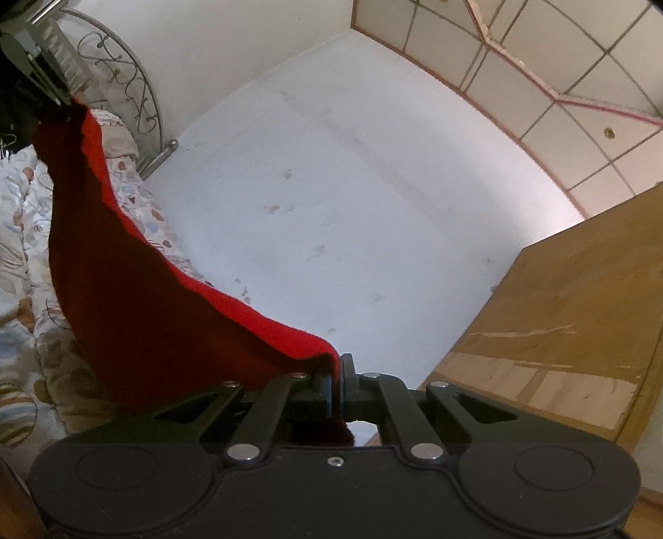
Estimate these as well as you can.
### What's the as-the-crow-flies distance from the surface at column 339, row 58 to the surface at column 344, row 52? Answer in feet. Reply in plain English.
I get 0.4 feet.

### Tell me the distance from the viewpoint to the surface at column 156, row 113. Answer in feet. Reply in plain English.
It's 5.2 feet away.

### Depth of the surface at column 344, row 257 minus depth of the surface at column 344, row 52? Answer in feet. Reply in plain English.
My estimate is -1.3 feet.

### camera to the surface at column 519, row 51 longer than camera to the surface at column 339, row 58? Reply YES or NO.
NO

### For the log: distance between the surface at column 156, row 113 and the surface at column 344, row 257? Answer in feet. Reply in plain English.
I'd say 5.0 feet.

